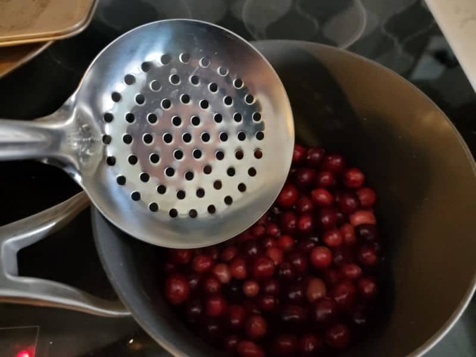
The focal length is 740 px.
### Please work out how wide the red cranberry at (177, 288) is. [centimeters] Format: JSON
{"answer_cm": 1.7}

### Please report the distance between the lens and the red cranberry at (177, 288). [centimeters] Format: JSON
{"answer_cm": 41.5}

